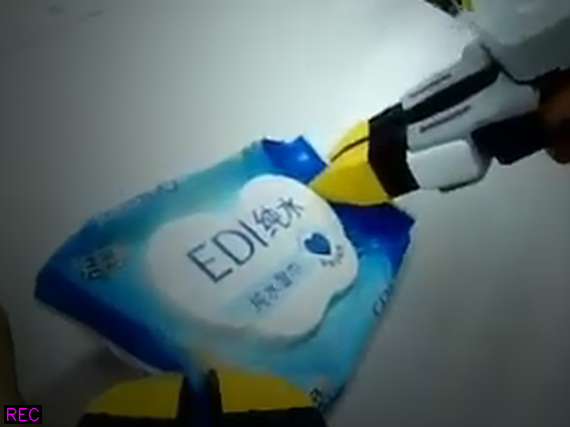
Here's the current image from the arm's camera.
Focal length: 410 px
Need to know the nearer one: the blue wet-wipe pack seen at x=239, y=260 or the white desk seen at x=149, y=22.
The blue wet-wipe pack
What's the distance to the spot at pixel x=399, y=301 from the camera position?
About 24.3 centimeters
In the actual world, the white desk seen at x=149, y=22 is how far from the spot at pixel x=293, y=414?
About 37.3 centimeters
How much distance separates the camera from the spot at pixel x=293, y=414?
About 8.6 centimeters
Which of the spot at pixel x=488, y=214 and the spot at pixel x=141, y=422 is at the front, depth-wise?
The spot at pixel x=141, y=422
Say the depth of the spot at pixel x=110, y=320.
About 11.5 centimeters
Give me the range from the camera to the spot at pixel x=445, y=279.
About 26.1 centimeters
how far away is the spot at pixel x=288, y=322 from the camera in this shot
About 15.1 centimeters
